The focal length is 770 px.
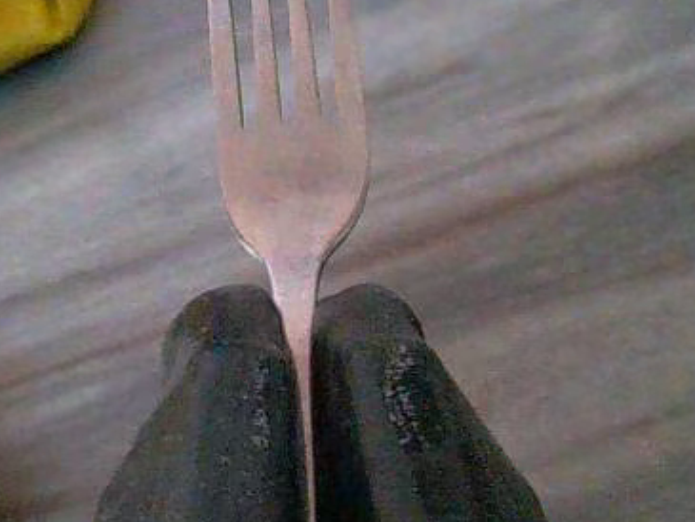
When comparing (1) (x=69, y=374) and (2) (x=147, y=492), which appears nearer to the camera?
(2) (x=147, y=492)

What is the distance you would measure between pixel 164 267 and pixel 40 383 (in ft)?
0.151

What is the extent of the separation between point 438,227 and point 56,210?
13.8cm

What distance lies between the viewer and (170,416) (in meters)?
0.068

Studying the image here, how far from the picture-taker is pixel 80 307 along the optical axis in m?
0.212

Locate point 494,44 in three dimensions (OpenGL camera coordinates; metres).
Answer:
(0.043, 0.065, -0.243)

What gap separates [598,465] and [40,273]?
0.169 m

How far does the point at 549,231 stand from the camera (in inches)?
7.08

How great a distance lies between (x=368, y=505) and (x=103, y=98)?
27.8 cm

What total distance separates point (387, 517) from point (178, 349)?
0.030 m

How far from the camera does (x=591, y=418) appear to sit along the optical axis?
144 millimetres

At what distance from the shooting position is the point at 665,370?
0.147 m

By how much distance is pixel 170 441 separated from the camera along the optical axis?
6.4cm

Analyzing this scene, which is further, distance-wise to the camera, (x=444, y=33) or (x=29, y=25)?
(x=29, y=25)

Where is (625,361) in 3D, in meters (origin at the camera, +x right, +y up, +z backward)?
(0.051, -0.019, -0.150)

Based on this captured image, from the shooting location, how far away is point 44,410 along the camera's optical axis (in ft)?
0.607

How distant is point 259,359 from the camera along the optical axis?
0.075 m

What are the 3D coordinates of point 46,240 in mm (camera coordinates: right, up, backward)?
(-98, 7, -244)

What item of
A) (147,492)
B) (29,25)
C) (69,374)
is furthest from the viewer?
(29,25)

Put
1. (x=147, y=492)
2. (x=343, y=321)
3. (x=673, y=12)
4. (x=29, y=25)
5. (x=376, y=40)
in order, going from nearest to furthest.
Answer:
(x=147, y=492) < (x=343, y=321) < (x=673, y=12) < (x=376, y=40) < (x=29, y=25)

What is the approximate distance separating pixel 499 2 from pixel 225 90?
0.161m

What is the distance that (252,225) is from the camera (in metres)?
0.112

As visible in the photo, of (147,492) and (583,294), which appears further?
(583,294)
